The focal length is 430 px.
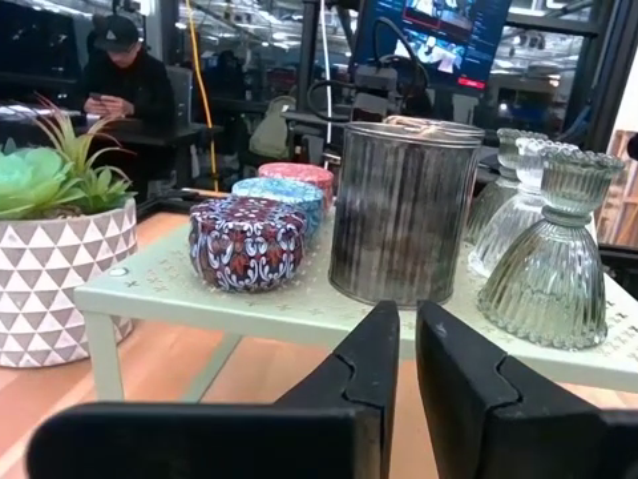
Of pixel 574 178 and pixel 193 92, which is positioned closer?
pixel 574 178

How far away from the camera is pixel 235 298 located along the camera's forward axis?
0.221 m

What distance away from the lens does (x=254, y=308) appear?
8.40 inches

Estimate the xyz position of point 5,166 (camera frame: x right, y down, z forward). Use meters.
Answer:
(-0.234, -0.054, 0.347)

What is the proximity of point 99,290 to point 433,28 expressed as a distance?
1313mm

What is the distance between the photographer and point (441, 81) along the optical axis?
1.367 meters

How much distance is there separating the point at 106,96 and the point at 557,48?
2940 millimetres

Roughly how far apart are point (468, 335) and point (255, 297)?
0.156m

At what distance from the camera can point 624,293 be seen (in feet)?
0.864

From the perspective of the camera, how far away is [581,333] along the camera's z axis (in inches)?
7.75

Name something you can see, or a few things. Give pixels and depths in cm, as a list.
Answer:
- silver holder (403, 212): 20.6 cm
- person (128, 80): 258.1 cm

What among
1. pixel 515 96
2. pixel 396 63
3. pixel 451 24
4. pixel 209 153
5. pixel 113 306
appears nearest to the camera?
pixel 113 306

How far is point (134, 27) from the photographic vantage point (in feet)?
8.342

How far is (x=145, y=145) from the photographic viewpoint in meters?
2.132

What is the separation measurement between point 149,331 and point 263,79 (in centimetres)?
307.6

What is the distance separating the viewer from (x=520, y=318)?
0.680 ft

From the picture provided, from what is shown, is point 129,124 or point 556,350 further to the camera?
point 129,124

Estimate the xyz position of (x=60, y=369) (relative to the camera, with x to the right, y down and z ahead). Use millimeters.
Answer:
(-206, 104, 365)
